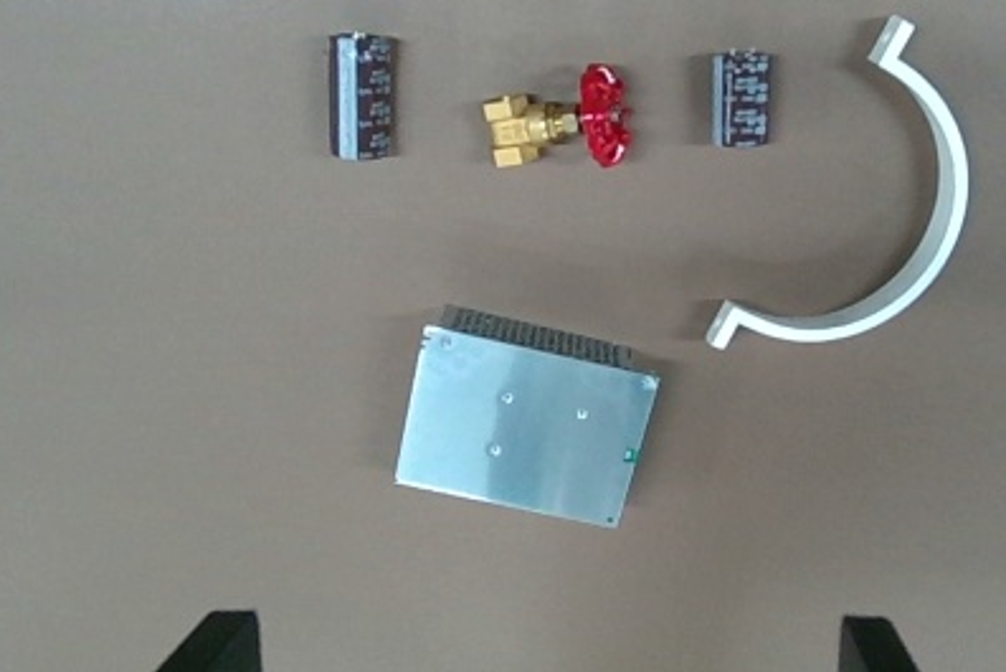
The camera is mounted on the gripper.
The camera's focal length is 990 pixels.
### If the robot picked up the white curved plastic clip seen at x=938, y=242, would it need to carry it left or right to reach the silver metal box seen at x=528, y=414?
left

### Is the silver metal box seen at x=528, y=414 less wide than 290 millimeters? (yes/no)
yes

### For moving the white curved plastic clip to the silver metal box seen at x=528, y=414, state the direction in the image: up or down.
down

